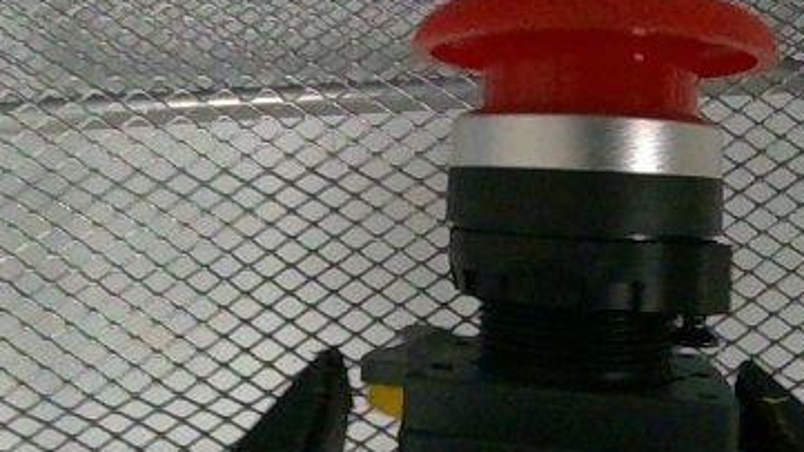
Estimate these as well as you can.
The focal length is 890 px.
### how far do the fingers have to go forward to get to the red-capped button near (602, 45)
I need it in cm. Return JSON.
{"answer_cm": 1.2}

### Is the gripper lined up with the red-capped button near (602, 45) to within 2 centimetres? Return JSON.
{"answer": false}

